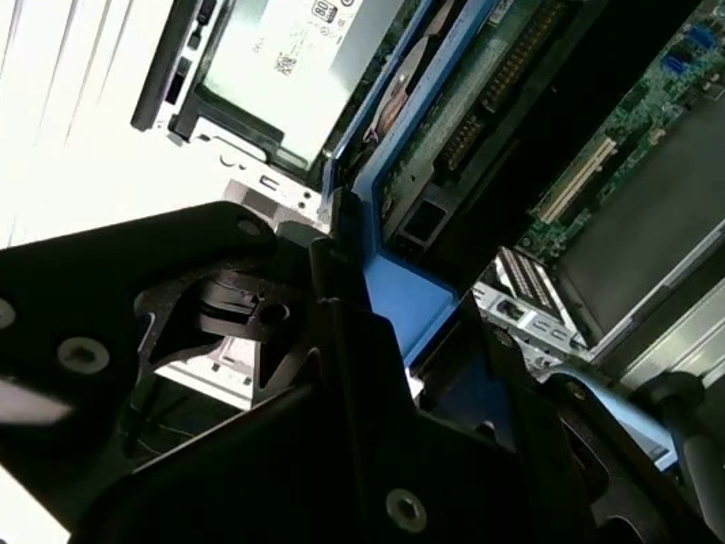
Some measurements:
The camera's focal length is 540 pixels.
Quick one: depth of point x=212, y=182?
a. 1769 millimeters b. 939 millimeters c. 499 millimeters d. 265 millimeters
c
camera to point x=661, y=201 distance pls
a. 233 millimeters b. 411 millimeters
b
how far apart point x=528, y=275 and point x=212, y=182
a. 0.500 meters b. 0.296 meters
b
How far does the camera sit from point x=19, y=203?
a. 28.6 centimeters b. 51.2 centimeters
b
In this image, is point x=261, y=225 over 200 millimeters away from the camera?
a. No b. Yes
a
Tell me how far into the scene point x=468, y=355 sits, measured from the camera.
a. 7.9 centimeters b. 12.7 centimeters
b
